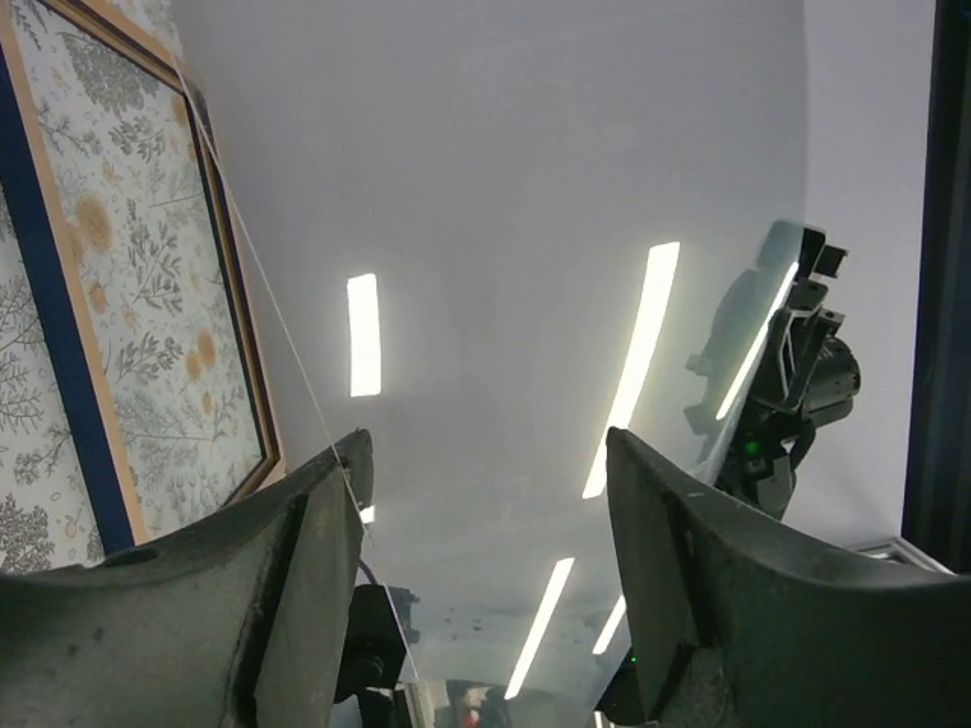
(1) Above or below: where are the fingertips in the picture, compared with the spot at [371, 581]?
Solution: above
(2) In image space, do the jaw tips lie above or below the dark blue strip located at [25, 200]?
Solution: below
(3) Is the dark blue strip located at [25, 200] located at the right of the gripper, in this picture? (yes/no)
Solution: no
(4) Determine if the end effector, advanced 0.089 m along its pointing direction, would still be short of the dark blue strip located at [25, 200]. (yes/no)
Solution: yes
